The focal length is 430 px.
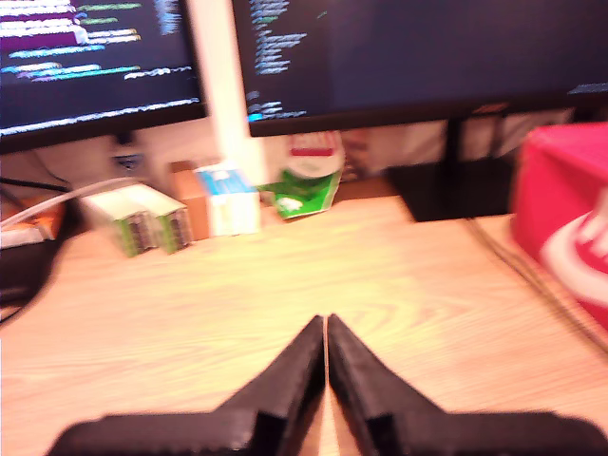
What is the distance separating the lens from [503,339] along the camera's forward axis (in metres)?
0.322

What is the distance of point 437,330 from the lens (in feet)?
1.102

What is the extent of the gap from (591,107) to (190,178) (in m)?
0.478

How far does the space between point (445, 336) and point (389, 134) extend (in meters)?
0.363

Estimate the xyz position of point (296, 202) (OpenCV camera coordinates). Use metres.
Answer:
(-0.023, -0.044, 0.551)

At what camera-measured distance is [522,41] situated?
0.455 metres

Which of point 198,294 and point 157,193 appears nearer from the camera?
point 198,294

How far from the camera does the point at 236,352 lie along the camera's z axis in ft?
1.079

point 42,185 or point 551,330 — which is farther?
point 42,185

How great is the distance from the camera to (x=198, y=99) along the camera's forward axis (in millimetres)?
513

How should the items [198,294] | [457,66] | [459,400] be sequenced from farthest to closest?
1. [457,66]
2. [198,294]
3. [459,400]

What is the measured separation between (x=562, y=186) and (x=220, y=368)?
1.011 ft

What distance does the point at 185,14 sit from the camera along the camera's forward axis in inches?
18.78

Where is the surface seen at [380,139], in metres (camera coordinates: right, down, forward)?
(0.094, -0.140, 0.617)

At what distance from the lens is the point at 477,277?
395 mm

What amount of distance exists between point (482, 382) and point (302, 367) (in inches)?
9.15

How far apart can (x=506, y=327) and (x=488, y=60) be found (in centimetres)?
29.1

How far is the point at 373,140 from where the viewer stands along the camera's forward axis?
0.616m

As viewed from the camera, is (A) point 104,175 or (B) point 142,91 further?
(A) point 104,175

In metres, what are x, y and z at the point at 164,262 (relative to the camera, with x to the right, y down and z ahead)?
(-0.160, 0.028, 0.459)

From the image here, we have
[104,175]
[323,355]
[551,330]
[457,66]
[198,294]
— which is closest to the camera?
[323,355]

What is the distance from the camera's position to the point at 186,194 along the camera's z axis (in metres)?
0.489

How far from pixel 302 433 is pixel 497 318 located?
11.56 inches
